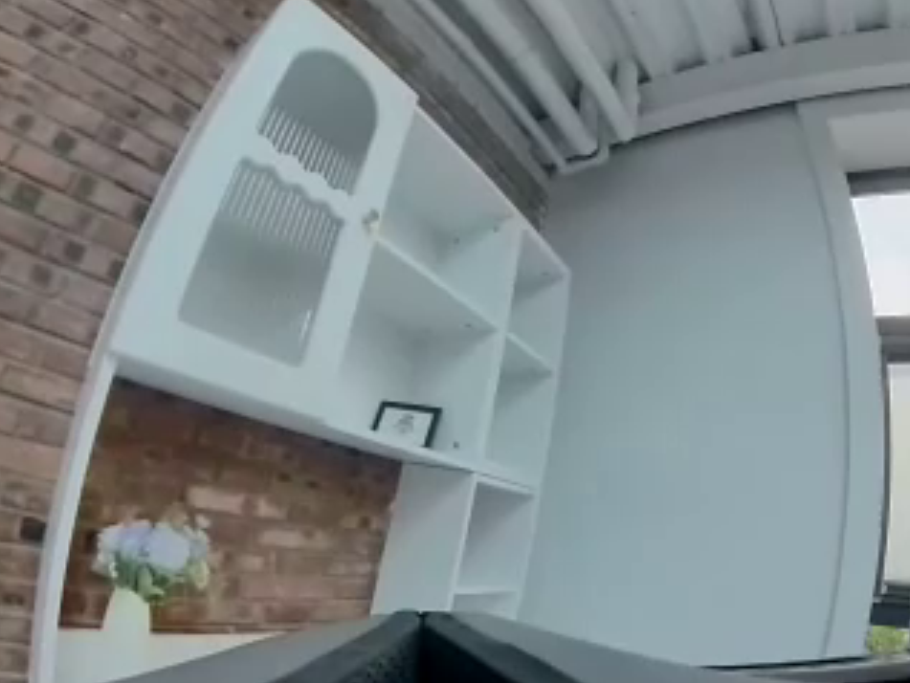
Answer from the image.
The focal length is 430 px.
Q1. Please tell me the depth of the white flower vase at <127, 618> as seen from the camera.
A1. 19.6 inches from the camera.

